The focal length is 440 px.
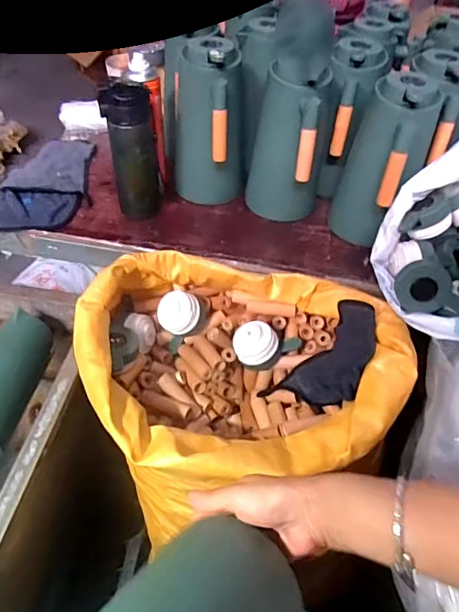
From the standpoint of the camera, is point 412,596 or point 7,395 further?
point 7,395

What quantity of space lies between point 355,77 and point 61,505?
3.174 feet

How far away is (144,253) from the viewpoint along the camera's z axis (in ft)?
2.328

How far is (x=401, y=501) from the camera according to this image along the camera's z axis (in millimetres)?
348

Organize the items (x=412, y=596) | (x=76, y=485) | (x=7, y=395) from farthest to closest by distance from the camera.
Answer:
(x=76, y=485) → (x=7, y=395) → (x=412, y=596)

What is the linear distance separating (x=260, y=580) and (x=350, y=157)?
0.645 m

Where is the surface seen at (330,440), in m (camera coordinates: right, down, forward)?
(0.126, 0.168, 0.552)

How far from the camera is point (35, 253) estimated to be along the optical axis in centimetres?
80.6

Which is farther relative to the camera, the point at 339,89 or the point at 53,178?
the point at 53,178

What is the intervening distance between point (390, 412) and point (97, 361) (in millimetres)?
385

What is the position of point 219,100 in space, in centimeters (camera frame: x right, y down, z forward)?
(-1.6, -31.7, 68.4)

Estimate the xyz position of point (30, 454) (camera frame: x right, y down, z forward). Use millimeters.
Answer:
(-294, 220, 655)

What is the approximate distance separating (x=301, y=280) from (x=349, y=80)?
12.93 inches

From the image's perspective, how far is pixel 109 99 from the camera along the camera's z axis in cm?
65.6

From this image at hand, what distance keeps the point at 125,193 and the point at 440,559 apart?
0.673 m

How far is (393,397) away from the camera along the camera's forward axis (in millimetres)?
578

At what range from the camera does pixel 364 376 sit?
2.008ft

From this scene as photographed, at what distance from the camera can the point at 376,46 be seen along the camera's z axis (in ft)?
2.410

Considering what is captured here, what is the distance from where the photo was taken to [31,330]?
2.691ft

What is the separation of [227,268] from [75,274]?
28.33 inches

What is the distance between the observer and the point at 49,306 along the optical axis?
88.2 centimetres

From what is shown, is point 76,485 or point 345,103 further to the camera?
point 76,485

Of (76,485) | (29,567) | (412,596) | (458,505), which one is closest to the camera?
(458,505)
